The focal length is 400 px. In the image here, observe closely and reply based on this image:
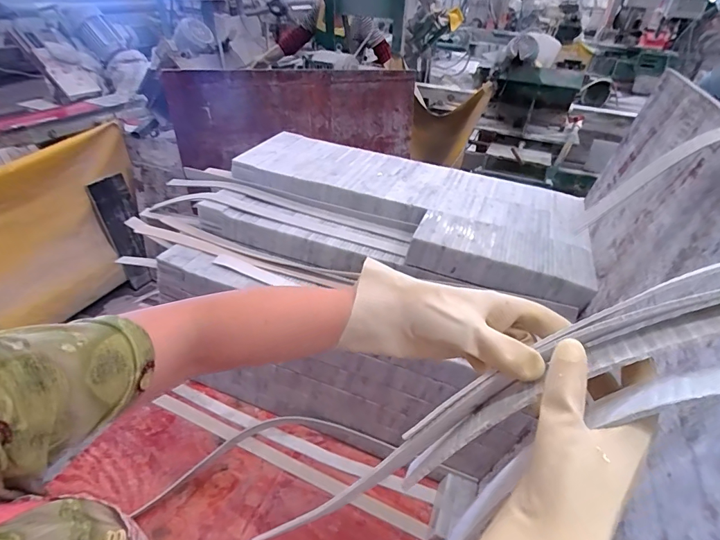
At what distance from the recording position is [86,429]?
261 millimetres

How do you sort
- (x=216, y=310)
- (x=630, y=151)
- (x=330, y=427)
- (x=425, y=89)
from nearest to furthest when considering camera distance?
(x=216, y=310) → (x=630, y=151) → (x=330, y=427) → (x=425, y=89)

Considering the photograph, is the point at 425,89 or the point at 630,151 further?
the point at 425,89

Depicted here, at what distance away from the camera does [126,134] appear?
5.485ft

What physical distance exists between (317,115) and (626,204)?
125.7cm

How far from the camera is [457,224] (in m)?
0.93

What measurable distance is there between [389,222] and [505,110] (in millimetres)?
1373

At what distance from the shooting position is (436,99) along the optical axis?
253.1 centimetres

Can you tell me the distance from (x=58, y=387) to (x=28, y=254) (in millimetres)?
1737

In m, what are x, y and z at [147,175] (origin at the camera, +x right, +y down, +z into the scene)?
(-0.918, -0.409, 1.757)

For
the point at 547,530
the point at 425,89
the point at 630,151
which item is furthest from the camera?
the point at 425,89

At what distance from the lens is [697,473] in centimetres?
37.2

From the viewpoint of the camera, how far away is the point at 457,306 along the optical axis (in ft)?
1.13

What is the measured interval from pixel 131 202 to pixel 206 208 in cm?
97.1

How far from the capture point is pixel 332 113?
1.66 metres

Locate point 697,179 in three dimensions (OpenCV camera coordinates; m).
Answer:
(0.511, -0.137, 0.580)

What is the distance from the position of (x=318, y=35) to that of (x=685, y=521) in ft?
8.99

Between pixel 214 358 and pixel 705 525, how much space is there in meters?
0.45

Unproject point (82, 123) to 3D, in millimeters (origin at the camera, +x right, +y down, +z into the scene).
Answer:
(-1126, -599, 1660)

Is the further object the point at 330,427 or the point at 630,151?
the point at 330,427

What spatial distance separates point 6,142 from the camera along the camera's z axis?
1457 millimetres

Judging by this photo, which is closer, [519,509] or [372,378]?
[519,509]

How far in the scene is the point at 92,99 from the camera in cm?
189.7
